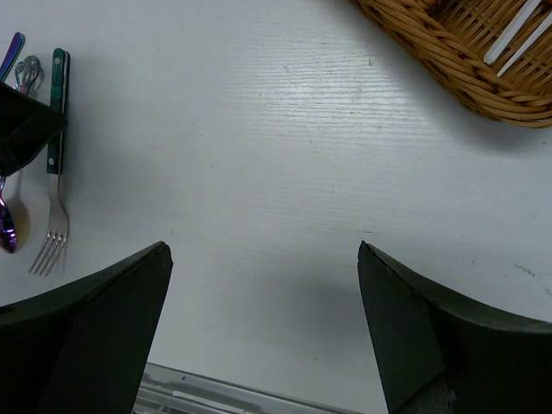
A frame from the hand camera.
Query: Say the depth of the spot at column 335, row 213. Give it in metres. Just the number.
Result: 0.278
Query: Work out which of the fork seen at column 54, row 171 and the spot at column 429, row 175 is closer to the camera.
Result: spot at column 429, row 175
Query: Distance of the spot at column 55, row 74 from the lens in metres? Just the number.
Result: 0.321
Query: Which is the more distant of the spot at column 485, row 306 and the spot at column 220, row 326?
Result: spot at column 220, row 326
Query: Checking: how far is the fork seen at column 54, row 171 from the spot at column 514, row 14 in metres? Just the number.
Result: 0.395
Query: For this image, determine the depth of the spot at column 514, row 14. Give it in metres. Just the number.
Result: 0.227
